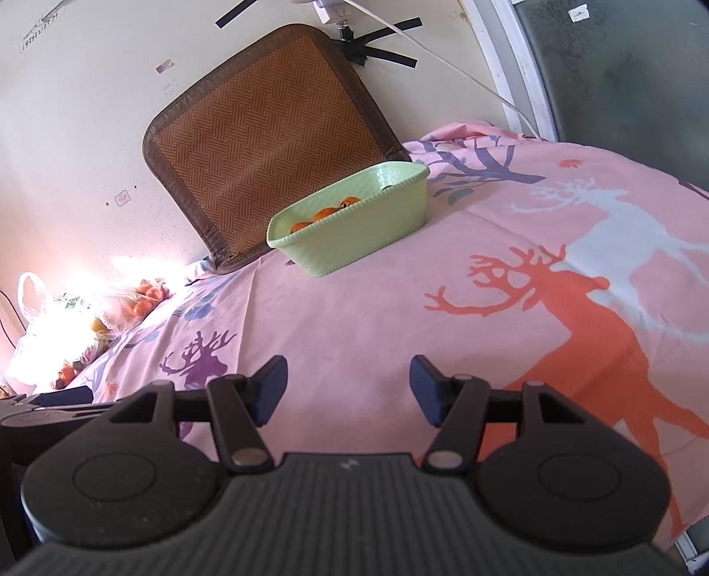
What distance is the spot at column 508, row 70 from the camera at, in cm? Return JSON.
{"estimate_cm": 47.2}
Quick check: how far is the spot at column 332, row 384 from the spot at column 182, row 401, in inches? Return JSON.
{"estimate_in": 4.7}
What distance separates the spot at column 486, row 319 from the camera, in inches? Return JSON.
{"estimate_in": 7.2}
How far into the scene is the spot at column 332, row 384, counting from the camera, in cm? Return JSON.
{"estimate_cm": 19.5}
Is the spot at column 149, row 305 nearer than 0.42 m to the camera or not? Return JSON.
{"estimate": false}
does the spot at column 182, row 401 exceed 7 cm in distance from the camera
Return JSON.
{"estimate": true}
